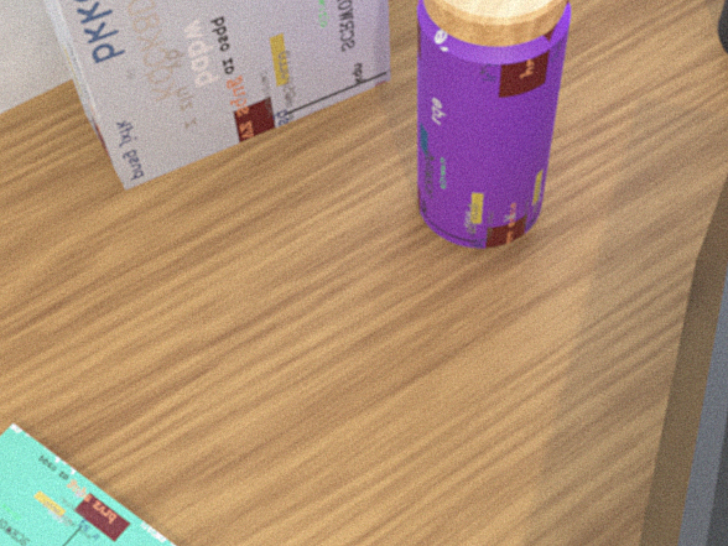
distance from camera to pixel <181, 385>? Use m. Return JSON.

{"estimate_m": 0.498}

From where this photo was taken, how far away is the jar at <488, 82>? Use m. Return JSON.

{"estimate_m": 0.433}

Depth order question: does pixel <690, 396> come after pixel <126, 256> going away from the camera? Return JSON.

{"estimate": false}

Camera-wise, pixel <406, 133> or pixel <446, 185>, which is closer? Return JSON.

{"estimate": "pixel <446, 185>"}

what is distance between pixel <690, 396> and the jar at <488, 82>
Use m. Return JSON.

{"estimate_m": 0.145}

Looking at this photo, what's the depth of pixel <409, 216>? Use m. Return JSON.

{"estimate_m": 0.547}

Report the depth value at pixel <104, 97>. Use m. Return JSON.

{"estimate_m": 0.510}

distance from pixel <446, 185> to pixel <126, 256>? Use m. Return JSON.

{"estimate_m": 0.164}

